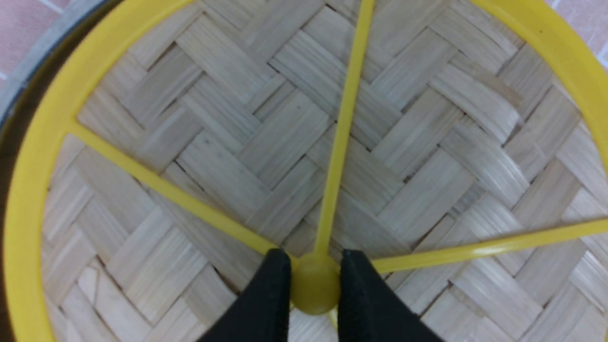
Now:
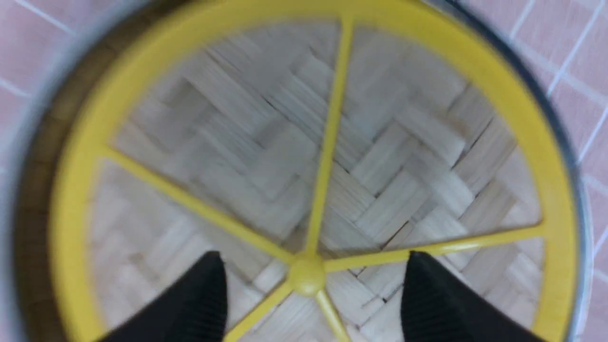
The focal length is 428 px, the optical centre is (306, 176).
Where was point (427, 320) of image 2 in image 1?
on the gripper
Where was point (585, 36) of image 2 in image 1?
out of view
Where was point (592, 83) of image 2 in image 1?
out of view
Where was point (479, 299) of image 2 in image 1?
on the gripper
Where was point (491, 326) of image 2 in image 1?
on the gripper
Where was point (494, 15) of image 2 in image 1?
out of view
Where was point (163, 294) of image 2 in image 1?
on the gripper
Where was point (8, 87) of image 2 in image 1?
out of view
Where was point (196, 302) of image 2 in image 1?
on the gripper
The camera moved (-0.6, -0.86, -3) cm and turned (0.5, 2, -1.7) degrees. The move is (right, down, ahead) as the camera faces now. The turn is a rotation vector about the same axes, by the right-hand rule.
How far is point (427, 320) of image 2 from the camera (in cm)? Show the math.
Same point in image 1: it moves with the camera, so can't triangulate
Depth ≈ 9.8 cm
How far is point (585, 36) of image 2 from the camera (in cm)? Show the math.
Same point in image 1: out of view, so can't triangulate
Depth ≈ 27.4 cm
